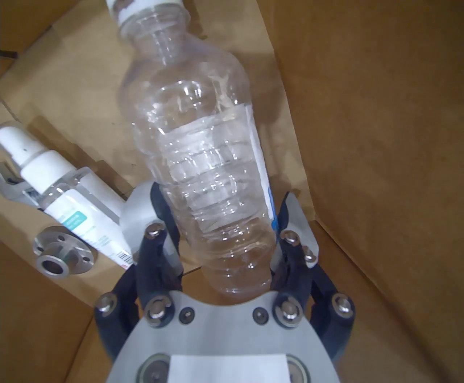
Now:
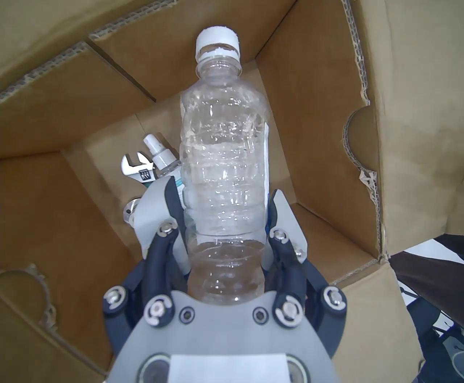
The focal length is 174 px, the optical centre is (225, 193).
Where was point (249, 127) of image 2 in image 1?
moved
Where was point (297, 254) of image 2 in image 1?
on the gripper
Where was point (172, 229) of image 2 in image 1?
moved
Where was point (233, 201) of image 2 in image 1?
moved
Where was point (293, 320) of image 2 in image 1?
on the gripper
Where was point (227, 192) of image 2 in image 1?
moved
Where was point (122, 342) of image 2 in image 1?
on the gripper
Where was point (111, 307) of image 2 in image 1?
on the gripper
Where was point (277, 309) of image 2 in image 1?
on the gripper
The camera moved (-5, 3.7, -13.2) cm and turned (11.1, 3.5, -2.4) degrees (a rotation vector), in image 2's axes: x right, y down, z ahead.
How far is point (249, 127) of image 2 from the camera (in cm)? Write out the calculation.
Same point in image 1: it moved, so can't triangulate
Depth ~ 9.9 cm
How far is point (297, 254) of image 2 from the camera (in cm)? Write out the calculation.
Same point in image 1: it moves with the camera, so can't triangulate
Depth ~ 8.7 cm
